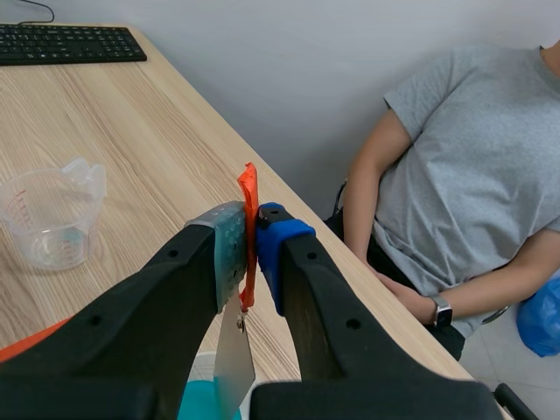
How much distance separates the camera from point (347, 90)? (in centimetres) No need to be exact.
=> 90 centimetres.
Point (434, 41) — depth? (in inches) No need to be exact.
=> 32 inches.
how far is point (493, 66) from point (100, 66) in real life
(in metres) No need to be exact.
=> 0.80 metres.
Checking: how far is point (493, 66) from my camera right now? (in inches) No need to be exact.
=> 28 inches.
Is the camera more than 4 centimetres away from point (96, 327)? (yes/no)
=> Yes.
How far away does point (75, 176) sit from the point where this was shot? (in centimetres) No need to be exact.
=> 39 centimetres.
